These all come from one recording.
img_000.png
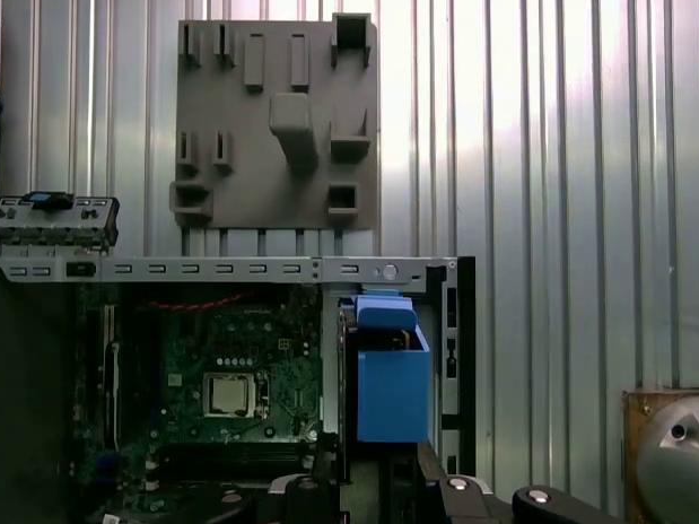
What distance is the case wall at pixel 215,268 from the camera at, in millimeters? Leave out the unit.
289
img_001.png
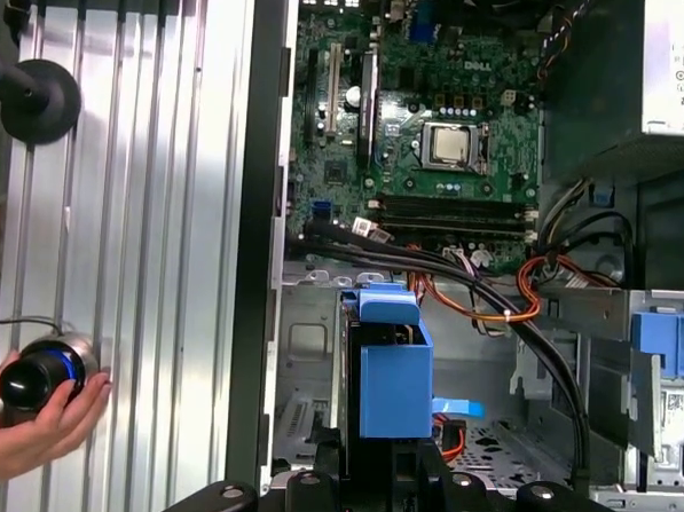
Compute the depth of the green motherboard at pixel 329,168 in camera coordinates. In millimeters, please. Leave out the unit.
433
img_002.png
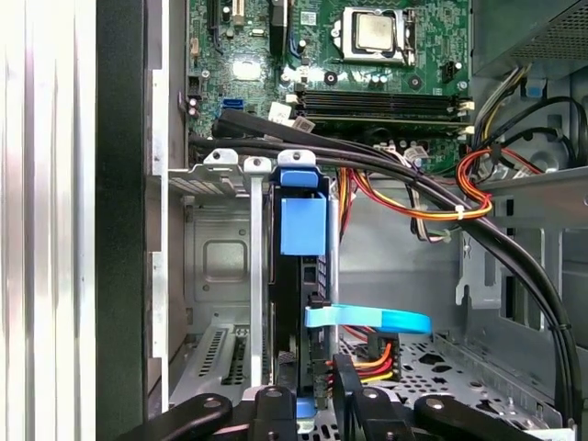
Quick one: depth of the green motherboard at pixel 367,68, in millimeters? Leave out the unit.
315
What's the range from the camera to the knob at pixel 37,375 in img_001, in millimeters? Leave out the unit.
390
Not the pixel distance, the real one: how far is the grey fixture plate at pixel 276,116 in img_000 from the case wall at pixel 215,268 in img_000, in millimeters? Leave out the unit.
118
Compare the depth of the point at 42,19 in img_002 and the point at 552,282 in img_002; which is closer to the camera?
point at 552,282 in img_002
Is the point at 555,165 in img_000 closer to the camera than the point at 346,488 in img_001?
nope
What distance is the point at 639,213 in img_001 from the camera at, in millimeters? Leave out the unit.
438
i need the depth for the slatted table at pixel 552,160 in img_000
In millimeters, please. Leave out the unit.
472
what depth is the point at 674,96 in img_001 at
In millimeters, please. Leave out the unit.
297
